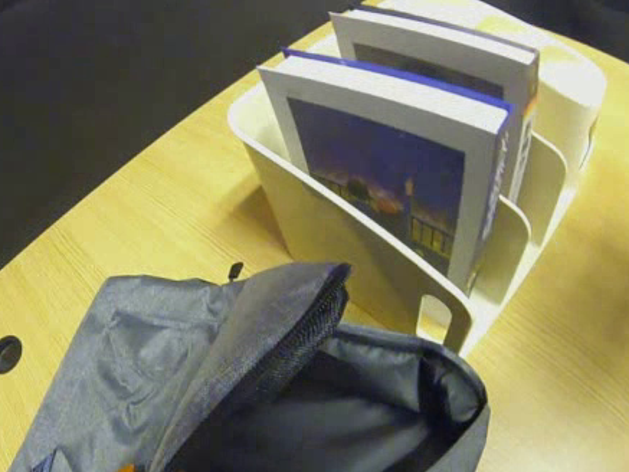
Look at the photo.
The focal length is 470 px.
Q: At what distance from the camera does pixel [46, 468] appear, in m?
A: About 0.33 metres
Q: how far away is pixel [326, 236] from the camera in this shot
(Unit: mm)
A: About 374 millimetres
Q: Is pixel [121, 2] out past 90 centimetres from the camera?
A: No
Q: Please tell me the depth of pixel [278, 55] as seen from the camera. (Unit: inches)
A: About 30 inches
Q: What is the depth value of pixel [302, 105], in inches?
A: About 12 inches
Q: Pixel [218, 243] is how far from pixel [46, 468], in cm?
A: About 34 centimetres
